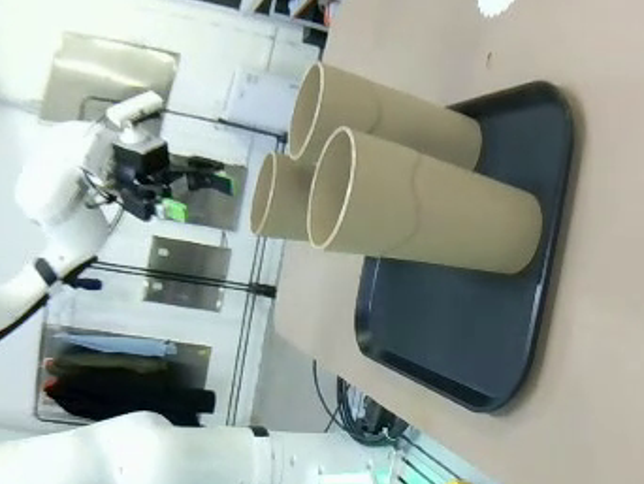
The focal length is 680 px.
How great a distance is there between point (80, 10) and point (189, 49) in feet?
2.557

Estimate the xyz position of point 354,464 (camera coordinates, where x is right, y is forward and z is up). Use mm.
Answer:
(46, 973, -327)

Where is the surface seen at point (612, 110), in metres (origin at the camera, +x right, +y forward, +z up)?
(0.198, 0.439, 0.096)

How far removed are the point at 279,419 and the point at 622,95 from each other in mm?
3731

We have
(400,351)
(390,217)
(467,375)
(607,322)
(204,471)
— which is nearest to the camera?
(607,322)

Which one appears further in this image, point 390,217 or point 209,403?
point 209,403

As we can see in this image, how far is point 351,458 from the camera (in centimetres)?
97.9

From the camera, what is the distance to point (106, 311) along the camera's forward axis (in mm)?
4154

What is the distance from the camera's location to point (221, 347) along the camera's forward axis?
4369mm

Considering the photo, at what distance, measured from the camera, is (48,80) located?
405.3 centimetres

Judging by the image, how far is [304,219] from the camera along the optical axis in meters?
0.646

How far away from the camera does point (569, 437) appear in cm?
41.4

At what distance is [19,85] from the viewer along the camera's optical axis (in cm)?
399.6

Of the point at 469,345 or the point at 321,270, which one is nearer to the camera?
the point at 469,345

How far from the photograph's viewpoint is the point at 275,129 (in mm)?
4331

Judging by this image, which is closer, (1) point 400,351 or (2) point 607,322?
(2) point 607,322

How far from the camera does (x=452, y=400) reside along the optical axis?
21.26 inches

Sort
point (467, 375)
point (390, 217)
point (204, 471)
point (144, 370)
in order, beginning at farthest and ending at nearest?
point (144, 370), point (204, 471), point (467, 375), point (390, 217)

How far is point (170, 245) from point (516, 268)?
3.949 m

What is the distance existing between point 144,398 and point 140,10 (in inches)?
97.88

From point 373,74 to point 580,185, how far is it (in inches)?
20.30

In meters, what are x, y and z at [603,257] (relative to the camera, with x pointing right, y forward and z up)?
(0.184, 0.422, -0.006)

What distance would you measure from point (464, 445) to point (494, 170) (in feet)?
0.766
